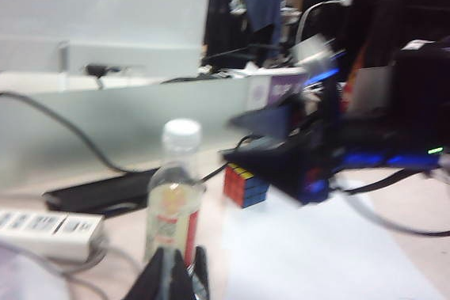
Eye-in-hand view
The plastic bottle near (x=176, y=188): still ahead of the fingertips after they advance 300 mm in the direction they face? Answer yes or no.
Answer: No
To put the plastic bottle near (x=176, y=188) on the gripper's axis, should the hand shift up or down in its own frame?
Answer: Down
